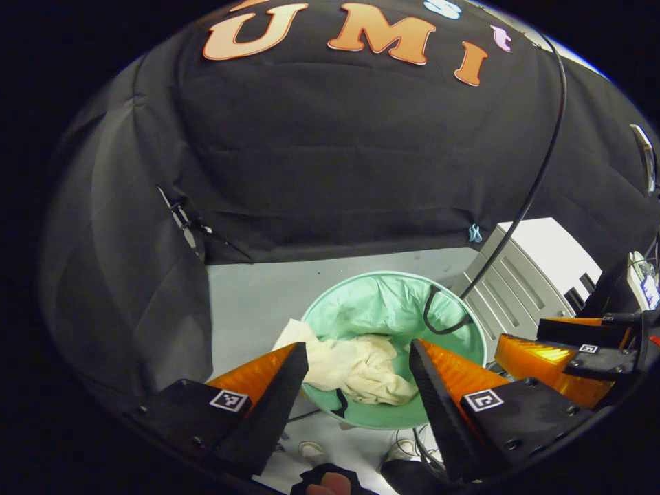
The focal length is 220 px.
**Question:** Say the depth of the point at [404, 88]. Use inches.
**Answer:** 18.6 inches or so.

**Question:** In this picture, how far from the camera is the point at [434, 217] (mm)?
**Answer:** I'd say 889 millimetres.

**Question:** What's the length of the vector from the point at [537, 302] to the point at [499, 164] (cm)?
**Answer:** Roughly 63.6 centimetres in a straight line.

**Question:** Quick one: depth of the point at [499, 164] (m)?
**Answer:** Somewhere near 0.641 metres.

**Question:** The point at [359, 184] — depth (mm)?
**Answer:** It's about 746 millimetres away.

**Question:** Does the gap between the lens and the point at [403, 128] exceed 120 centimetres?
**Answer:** no

